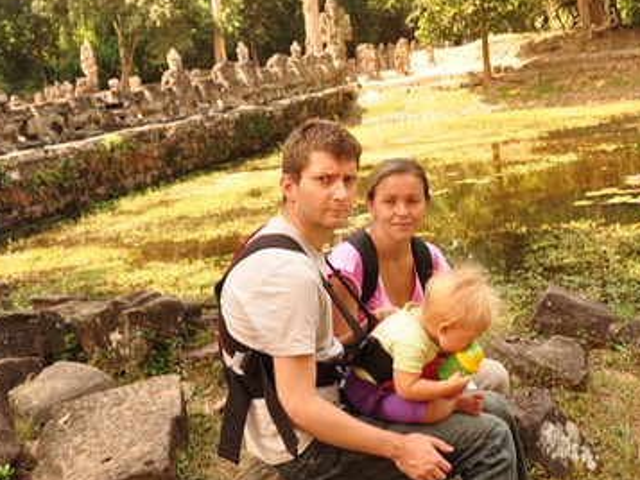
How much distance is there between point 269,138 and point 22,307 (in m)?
12.9

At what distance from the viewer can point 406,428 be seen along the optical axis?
2.54m

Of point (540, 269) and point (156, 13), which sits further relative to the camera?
point (156, 13)

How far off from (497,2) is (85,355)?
61.6 ft

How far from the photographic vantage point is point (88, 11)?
29989 mm

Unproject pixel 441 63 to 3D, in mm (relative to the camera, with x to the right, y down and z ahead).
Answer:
(4608, -6628, 30609)

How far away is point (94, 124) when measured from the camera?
15381mm

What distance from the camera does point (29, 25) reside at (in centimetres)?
3447

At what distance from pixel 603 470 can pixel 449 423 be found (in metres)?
1.47

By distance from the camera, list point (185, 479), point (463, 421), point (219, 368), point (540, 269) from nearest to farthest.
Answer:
1. point (463, 421)
2. point (185, 479)
3. point (219, 368)
4. point (540, 269)

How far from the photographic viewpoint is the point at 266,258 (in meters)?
2.34

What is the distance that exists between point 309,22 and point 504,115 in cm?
762

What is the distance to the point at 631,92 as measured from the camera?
2039cm

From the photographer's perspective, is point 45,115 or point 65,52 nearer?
point 45,115

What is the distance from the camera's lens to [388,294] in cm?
323

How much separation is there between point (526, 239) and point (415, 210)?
546cm

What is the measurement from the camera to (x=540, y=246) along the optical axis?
7.88m

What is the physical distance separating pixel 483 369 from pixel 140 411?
1569mm

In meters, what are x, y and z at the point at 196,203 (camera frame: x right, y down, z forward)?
(-1.85, -0.55, 12.66)

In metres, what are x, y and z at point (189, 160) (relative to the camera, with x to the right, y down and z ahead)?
(-2.57, -1.58, 16.65)

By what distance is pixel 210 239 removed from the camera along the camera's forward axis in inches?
386

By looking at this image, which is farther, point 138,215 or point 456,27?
point 456,27

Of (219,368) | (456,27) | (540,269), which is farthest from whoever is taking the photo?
(456,27)
